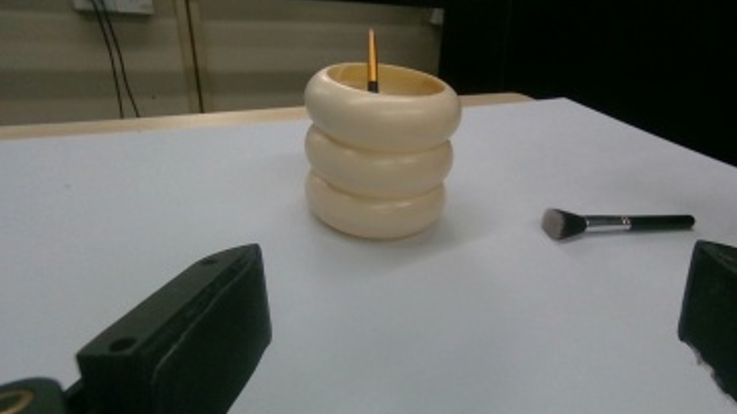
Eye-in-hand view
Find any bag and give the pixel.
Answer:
no bag in this image
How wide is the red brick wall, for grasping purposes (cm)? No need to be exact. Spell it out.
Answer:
not found
